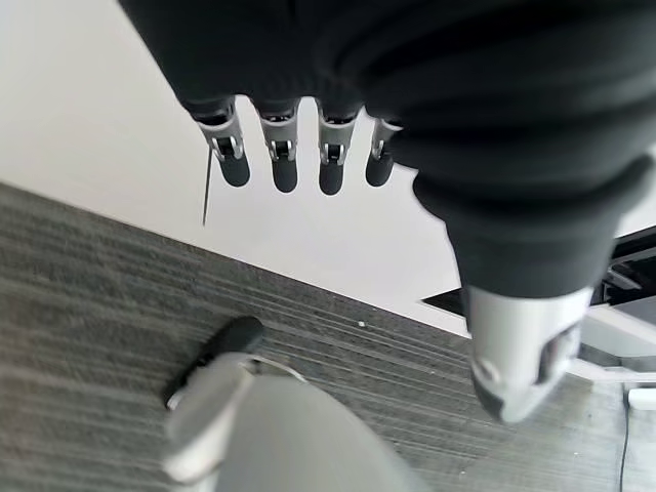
Q1. Tell me if the spot at (170, 41) is nearer to the camera than 1 inch.
A1. nope

Q2. How long would a straight line from the spot at (77, 325) to the spot at (170, 41) be in inches? Roughly is fine.
A2. 22 inches

Q3. Seen from the camera, which is farther off, the spot at (171, 153) or the spot at (123, 286)?
A3. the spot at (123, 286)

